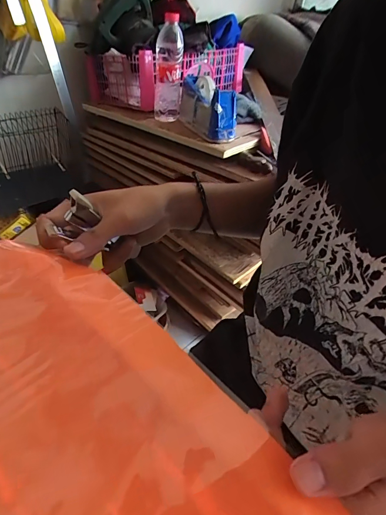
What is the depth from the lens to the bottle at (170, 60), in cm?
76.0
